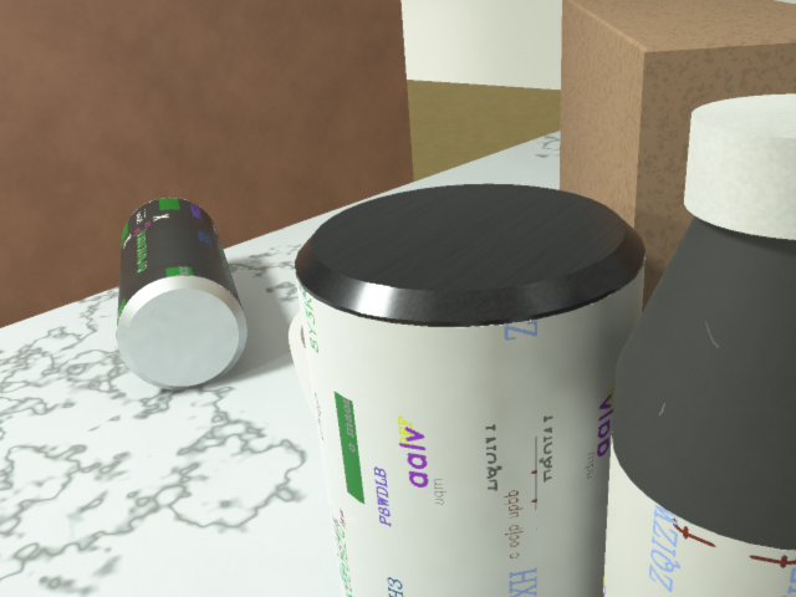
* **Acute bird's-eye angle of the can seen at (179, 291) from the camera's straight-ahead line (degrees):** 16
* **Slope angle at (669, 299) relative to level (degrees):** 69
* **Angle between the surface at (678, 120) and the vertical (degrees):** 0
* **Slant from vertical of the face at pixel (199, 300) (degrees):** 0
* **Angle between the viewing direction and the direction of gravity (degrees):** 65
